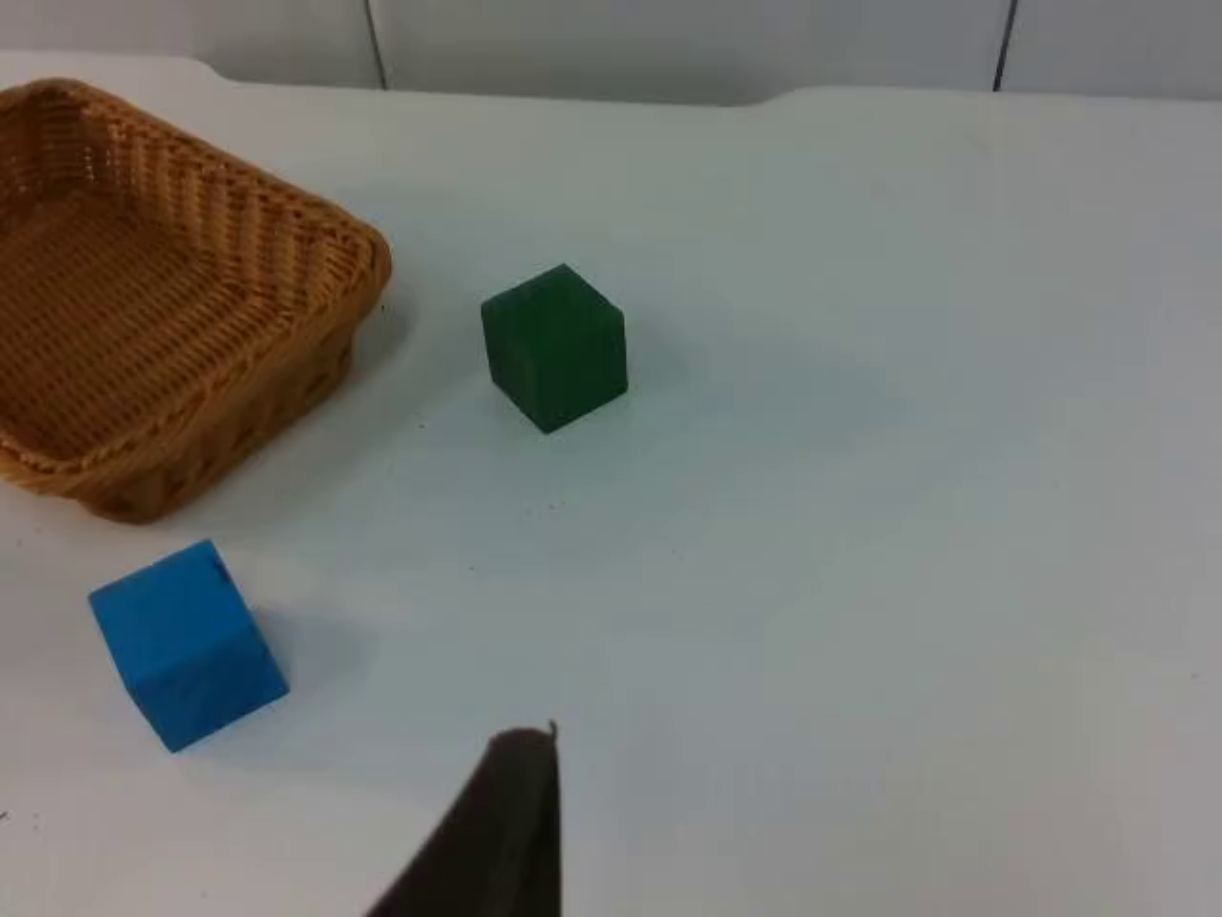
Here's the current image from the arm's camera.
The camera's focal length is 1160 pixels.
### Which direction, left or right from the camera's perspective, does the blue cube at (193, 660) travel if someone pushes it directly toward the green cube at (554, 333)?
right

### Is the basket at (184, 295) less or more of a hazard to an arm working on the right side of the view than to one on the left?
less

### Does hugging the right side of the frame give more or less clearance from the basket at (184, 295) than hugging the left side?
more

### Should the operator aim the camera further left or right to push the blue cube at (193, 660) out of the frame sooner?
right

